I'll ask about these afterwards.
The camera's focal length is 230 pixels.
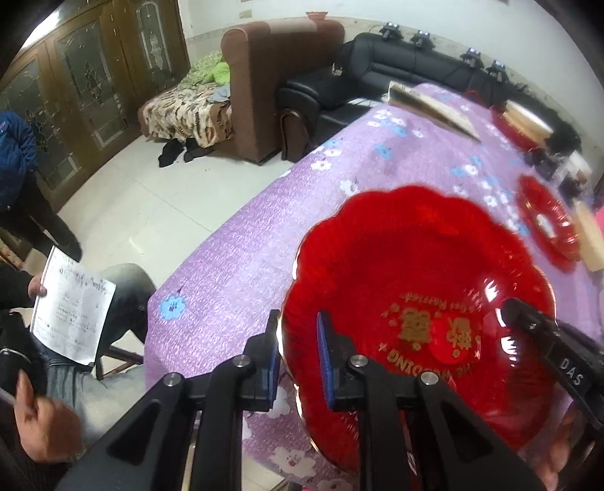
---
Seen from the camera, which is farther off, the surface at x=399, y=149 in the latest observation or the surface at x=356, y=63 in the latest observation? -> the surface at x=356, y=63 in the latest observation
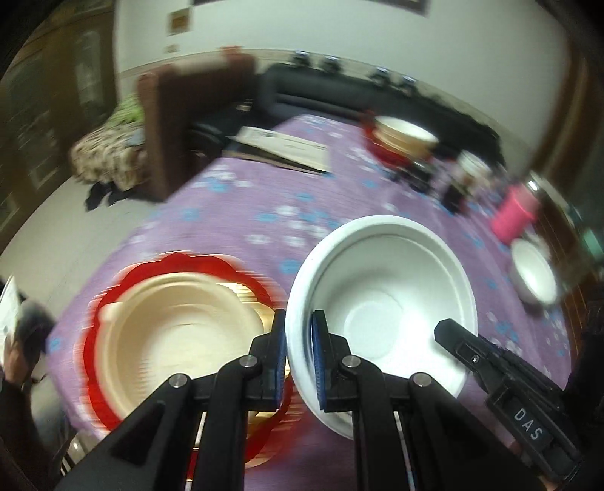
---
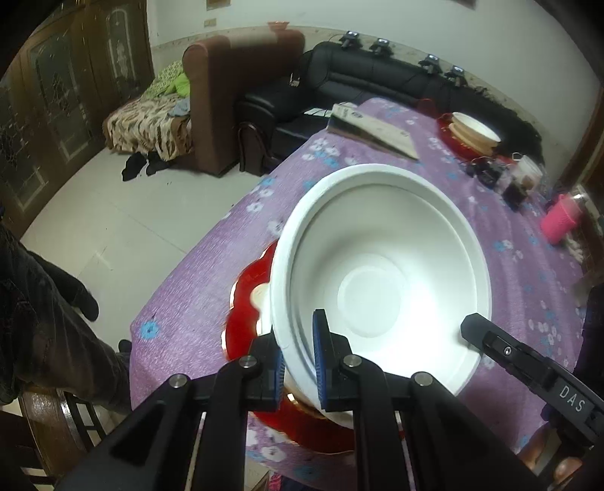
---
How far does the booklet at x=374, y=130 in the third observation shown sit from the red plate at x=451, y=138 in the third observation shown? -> approximately 215 mm
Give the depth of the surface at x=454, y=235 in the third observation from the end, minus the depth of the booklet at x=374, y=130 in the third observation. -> -263 mm
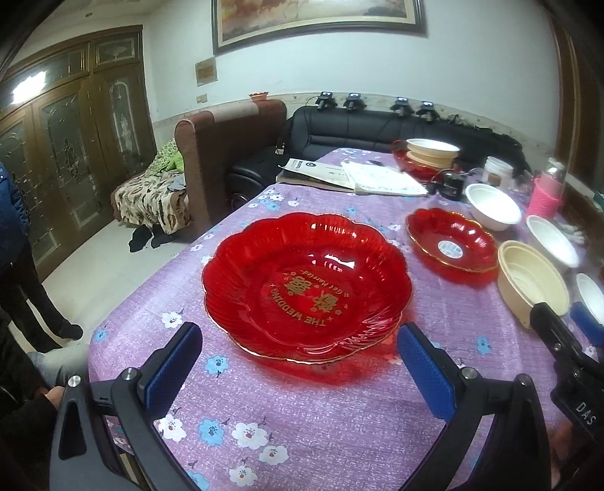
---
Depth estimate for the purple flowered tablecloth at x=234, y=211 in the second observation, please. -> approximately 316 mm
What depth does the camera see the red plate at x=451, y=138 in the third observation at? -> approximately 421 mm
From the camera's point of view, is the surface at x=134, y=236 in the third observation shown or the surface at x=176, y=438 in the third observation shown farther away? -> the surface at x=134, y=236 in the third observation shown
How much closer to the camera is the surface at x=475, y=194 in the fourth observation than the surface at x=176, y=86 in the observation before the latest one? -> 1034 mm
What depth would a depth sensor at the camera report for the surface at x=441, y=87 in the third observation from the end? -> approximately 1052 mm
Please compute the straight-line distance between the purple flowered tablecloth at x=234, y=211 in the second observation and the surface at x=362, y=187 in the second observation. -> approximately 238 mm
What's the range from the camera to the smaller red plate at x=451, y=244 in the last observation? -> approximately 306 mm
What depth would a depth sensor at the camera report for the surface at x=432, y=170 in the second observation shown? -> approximately 411 mm
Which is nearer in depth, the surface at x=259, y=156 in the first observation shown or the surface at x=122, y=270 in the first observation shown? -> the surface at x=122, y=270 in the first observation shown
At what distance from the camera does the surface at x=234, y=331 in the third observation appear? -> approximately 156 mm
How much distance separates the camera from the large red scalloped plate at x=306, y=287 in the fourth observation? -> approximately 252 mm
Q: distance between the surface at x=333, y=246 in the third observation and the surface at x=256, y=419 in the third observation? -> approximately 151 mm
